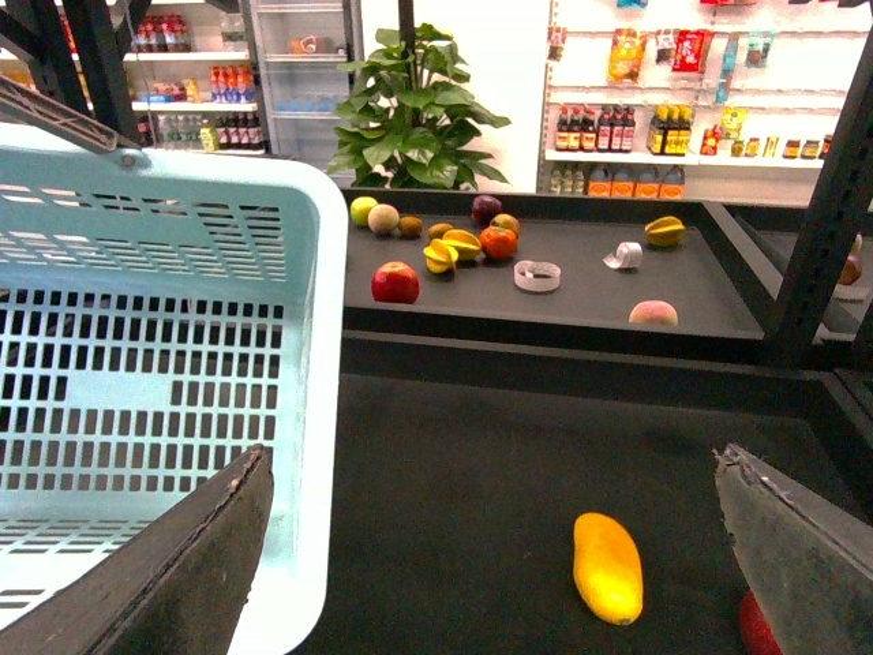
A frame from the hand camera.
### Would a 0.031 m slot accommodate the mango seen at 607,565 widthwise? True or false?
False.

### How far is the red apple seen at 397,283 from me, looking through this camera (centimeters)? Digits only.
104.4

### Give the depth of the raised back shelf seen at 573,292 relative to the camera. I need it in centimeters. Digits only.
112.1

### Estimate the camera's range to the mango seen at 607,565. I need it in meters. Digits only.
0.514

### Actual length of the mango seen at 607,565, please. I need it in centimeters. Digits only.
10.6

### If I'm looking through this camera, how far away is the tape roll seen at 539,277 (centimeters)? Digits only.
114.9

